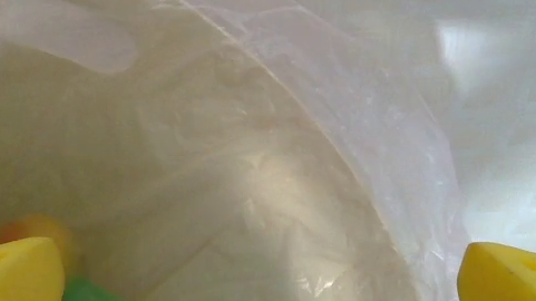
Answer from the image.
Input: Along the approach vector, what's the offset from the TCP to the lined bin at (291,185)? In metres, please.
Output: 0.102 metres
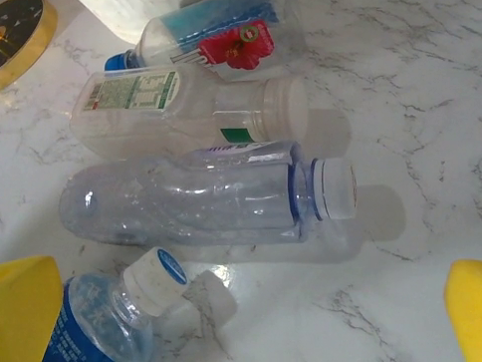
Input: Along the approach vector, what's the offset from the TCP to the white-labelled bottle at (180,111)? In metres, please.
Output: 0.156 metres
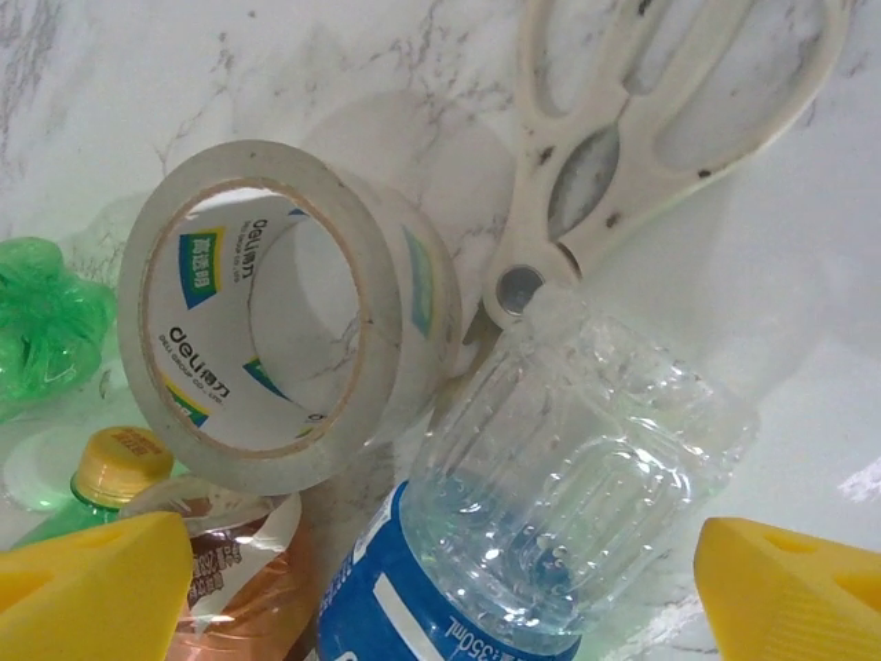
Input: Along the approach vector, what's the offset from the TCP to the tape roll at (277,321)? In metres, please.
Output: 0.121 metres
